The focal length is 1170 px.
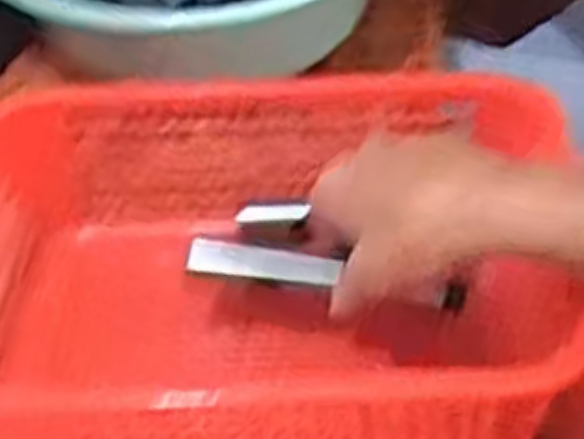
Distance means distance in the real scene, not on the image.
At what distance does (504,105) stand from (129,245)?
0.234m

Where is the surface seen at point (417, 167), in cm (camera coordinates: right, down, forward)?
(6.0, -2.5, 56.2)

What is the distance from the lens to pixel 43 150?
699mm

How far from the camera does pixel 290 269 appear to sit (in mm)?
635

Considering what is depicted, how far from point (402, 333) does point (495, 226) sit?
126 mm

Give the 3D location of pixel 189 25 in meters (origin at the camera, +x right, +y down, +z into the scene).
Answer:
(-0.065, -0.124, 0.773)

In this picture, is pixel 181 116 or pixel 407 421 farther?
pixel 181 116

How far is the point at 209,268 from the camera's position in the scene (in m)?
0.648

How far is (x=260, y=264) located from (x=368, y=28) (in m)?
0.359

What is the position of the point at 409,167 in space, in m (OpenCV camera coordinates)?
(0.056, -0.025, 0.563)

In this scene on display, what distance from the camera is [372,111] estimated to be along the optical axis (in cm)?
69.4

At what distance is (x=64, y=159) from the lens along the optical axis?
0.702 metres

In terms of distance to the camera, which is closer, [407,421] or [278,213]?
[407,421]

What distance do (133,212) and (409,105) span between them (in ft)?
0.571

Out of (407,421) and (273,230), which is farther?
(273,230)

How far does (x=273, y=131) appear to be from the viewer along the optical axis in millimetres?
706

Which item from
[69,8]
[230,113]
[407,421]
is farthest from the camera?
[69,8]

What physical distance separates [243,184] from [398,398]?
0.764ft

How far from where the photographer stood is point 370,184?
0.564 m

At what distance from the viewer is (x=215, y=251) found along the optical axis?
0.646 meters

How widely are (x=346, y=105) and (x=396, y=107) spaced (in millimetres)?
30

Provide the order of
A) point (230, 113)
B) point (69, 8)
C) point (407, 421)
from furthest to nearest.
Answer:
point (69, 8), point (230, 113), point (407, 421)

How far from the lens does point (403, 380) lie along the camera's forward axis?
521 millimetres
